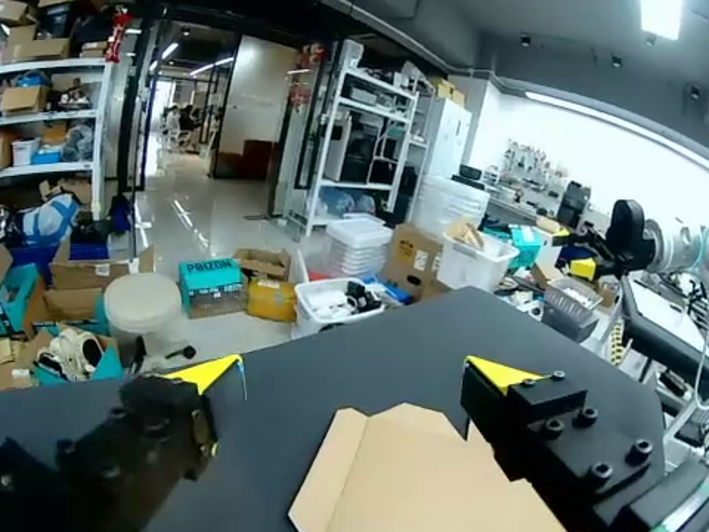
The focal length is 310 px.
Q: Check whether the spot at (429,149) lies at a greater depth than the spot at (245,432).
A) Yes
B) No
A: A
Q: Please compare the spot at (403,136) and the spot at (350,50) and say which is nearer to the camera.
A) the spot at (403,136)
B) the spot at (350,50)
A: B
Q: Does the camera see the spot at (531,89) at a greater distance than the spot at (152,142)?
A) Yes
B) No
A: B
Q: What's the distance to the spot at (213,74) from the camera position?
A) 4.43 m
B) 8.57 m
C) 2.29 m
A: A
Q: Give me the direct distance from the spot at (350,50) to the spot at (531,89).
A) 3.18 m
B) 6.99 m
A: A
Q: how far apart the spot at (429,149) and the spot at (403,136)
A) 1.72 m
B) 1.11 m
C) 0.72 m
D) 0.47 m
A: D
